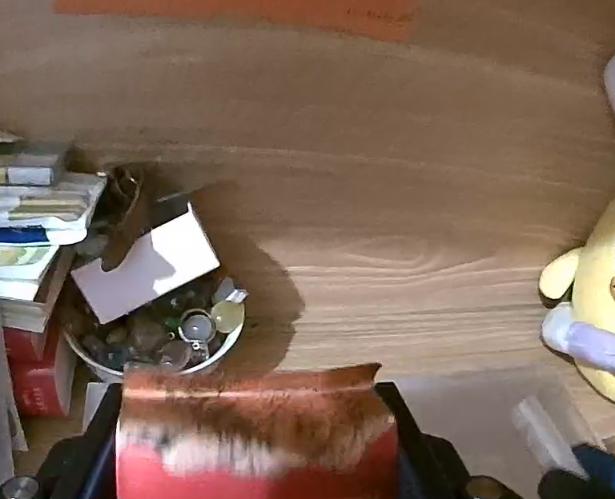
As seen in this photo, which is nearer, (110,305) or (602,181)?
(110,305)

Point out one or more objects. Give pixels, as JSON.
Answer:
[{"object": "bin", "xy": [495, 401]}]

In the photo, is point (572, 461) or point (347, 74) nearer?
point (572, 461)

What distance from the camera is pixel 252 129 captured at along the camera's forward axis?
0.291 metres

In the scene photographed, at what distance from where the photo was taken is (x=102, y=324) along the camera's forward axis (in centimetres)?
24.8

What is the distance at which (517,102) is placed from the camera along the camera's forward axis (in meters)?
0.317

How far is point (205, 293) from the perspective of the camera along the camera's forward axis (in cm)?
28.8

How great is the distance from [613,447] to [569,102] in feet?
0.871

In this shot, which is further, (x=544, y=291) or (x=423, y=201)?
(x=544, y=291)

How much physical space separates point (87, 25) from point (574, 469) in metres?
0.315

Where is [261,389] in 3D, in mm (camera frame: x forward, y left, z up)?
(97, 9, -29)

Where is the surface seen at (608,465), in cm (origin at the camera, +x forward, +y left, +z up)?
(15.5, -12.2, -8.3)

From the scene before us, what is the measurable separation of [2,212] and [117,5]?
0.130 metres

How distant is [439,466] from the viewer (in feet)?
0.289

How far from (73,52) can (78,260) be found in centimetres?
11.8

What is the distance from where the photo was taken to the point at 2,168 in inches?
8.54

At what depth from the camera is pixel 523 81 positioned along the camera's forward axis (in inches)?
12.18

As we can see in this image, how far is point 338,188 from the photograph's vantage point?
1.072 feet
